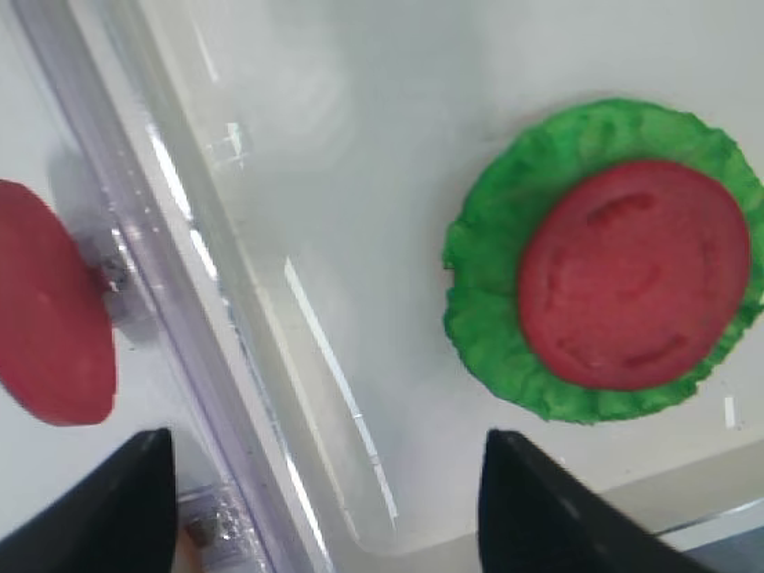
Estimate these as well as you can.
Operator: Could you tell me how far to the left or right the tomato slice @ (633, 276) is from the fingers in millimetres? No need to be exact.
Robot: For the tomato slice @ (633, 276): 109 mm right.
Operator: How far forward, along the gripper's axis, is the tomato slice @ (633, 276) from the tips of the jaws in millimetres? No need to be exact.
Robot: About 122 mm, forward only.
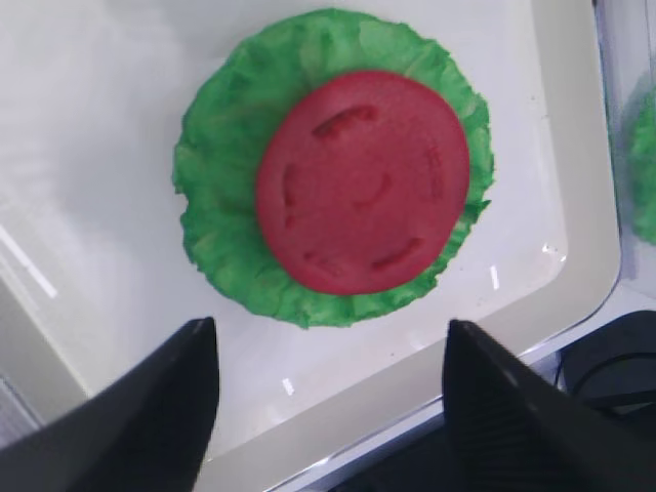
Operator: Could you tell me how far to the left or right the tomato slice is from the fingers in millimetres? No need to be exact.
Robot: For the tomato slice: 12 mm right.
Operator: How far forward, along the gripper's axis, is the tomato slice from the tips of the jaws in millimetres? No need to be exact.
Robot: About 68 mm, forward only.
